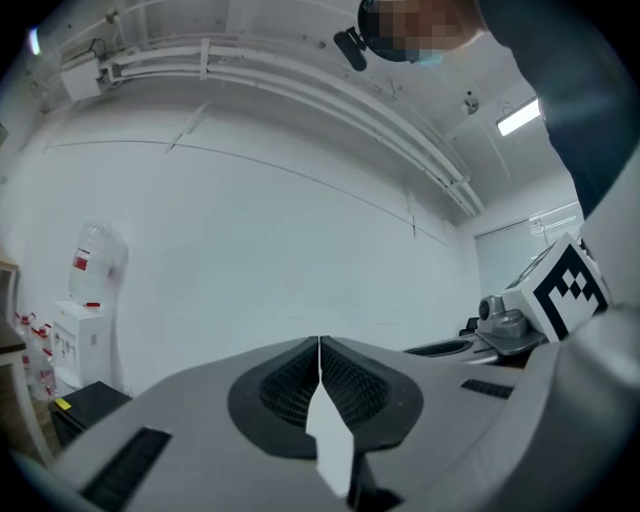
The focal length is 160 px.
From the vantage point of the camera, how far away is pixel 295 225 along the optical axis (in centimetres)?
104.3

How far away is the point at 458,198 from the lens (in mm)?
1744

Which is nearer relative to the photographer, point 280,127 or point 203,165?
point 203,165

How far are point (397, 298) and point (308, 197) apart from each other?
1107 millimetres

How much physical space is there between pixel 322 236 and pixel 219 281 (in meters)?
0.71

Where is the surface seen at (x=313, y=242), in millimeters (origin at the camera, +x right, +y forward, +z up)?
(-43, 1067, 93)

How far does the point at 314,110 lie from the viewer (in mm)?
1417

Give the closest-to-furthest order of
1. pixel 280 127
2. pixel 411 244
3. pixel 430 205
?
pixel 280 127
pixel 411 244
pixel 430 205

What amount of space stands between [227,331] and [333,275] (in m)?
0.74

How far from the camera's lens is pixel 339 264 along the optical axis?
110.9cm

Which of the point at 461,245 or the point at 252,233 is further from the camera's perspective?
the point at 461,245

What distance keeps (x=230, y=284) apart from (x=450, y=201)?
329.8 centimetres

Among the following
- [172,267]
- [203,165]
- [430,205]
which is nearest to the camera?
[172,267]

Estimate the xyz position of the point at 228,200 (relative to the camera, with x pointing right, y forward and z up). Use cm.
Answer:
(-58.2, 89.9, 35.7)

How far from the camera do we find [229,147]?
0.96 m

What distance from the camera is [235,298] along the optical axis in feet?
2.67

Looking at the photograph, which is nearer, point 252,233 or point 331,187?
point 252,233

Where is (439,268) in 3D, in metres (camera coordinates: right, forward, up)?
(1.434, 1.637, -0.149)

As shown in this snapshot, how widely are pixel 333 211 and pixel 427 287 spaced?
1251 millimetres

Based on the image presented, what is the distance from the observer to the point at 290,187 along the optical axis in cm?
108.9

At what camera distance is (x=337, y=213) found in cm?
119.5

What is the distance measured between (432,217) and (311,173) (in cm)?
165.9

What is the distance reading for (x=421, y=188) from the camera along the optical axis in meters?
1.85
